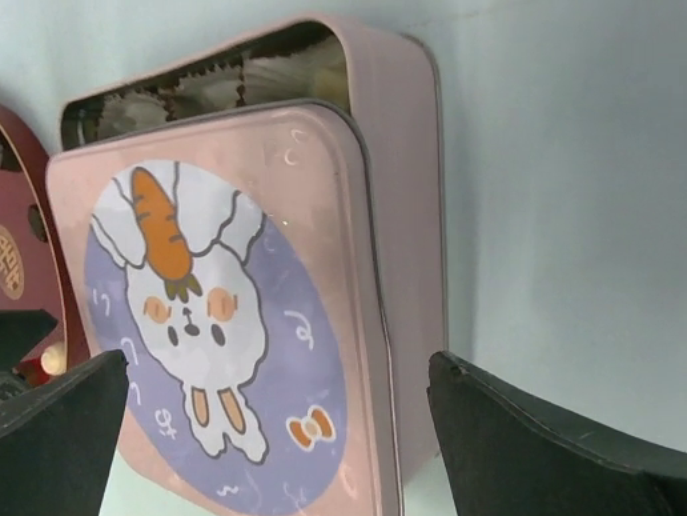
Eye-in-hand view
1. To bring the red plate located at (24, 278) to the pink tin located at (252, 242), is the motion to the right or to the left in the image?
right
2. Thinking about the red plate located at (24, 278), would the pink tin located at (252, 242) need to go farther away from the camera or closer to the camera to end up in the same spot?
farther
